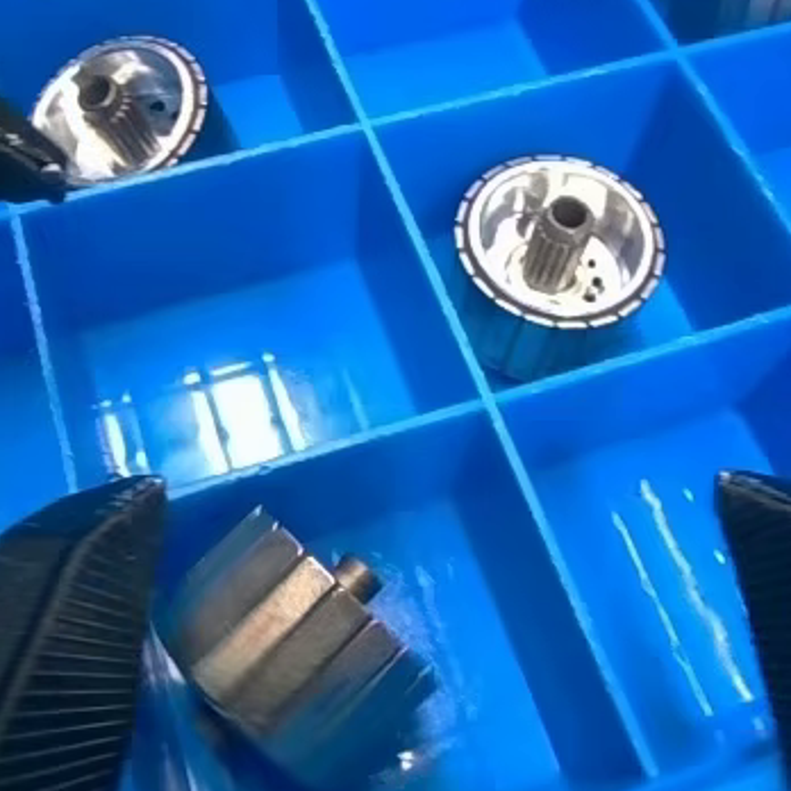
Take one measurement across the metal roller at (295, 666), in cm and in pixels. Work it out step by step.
True size ≈ 2.8 cm
Endpoints: (235, 726), (383, 579)
Size in pixels = √((383 - 235)² + (726 - 579)²) = 209 px
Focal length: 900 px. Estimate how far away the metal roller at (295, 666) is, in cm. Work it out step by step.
Distance from the camera = focal length × true size / size in pixels = 900 × 2.8 / 209 = 12.1 cm
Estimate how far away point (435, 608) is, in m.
0.145
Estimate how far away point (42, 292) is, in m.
0.139
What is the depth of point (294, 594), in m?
0.117
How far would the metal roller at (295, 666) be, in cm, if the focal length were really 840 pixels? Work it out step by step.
Distance from the camera = focal length × true size / size in pixels = 840 × 2.8 / 209 = 11.3 cm
